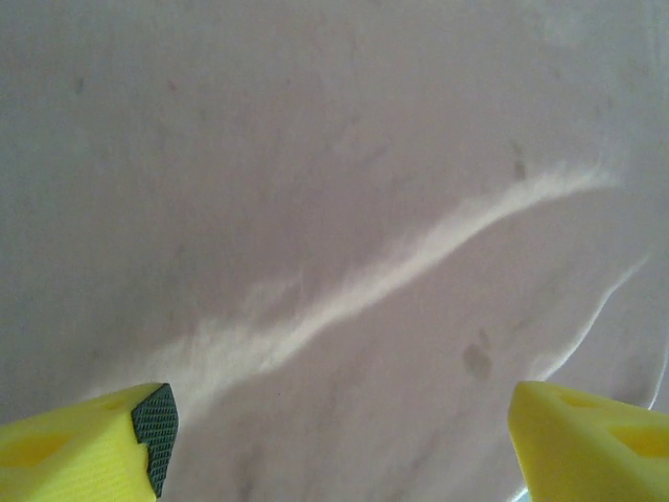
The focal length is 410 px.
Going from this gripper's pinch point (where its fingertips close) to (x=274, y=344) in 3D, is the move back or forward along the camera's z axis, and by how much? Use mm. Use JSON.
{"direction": "forward", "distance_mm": 89}

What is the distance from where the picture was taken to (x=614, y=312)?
0.315 metres

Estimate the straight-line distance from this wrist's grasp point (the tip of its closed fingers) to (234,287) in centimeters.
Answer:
9.5

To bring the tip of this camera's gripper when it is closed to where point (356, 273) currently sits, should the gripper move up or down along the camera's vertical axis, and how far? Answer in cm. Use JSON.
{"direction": "up", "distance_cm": 2.3}

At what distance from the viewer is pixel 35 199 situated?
144mm

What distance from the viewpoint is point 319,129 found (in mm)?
201

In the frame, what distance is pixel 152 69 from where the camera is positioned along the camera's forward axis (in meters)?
0.166

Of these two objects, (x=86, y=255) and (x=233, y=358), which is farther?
(x=233, y=358)

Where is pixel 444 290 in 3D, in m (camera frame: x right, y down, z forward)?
(0.062, 0.022, 0.232)

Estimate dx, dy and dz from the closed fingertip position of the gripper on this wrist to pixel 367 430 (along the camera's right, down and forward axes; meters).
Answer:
(0.014, 0.054, 0.108)

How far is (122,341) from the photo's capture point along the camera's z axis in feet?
0.506

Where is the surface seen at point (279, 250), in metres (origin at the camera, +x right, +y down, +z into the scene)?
(-0.025, 0.000, 0.186)

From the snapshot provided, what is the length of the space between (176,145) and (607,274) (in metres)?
0.317

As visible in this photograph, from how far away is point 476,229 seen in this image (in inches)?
9.77

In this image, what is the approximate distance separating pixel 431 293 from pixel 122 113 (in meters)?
0.171

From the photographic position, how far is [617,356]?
0.312m

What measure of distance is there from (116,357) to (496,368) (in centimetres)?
20.5

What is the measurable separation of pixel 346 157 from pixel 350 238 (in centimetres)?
4.1

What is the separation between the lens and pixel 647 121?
36.2 centimetres

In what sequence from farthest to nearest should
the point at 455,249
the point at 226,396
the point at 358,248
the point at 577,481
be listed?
the point at 455,249, the point at 358,248, the point at 226,396, the point at 577,481

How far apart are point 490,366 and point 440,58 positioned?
0.187m

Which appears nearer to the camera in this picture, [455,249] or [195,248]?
[195,248]

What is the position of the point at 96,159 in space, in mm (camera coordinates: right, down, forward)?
(-90, -34, 154)

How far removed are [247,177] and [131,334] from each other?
0.261 ft

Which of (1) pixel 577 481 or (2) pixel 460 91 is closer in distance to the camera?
(1) pixel 577 481

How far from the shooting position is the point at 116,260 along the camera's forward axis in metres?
0.155

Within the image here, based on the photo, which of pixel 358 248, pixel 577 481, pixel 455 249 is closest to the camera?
pixel 577 481
